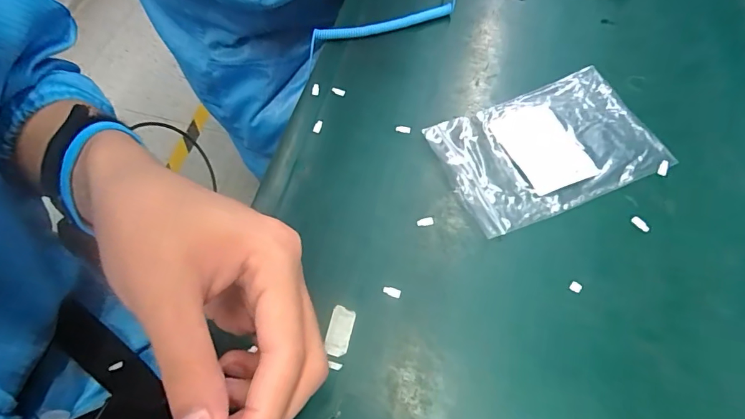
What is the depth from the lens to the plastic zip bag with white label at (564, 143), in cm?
33.4
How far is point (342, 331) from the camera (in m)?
0.277
